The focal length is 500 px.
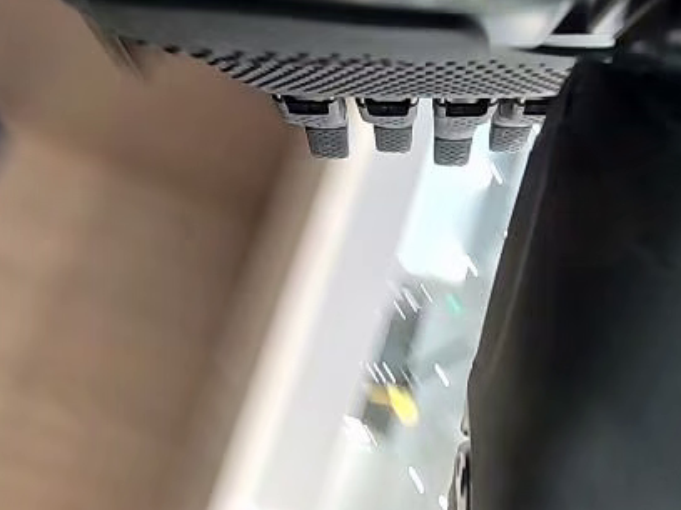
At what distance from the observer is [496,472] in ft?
0.198

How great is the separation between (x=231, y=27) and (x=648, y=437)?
0.199 ft

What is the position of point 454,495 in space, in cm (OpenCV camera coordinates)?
(1.8, 3.8, 7.7)

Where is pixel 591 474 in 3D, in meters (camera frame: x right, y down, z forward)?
(0.027, 0.024, 0.051)

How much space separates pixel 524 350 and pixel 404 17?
37mm

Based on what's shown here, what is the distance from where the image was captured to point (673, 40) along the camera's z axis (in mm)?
40

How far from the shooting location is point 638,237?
0.134ft

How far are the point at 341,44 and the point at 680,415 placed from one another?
53 millimetres

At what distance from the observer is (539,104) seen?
0.110 meters

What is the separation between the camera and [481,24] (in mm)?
48

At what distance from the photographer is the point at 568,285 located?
47 millimetres

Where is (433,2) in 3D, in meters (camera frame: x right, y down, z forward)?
(0.009, -0.024, 0.046)

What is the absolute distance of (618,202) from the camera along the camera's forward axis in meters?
0.042

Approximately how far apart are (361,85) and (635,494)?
67 mm

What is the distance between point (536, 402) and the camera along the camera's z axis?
5.3 cm

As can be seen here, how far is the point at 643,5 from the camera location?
1.67 inches
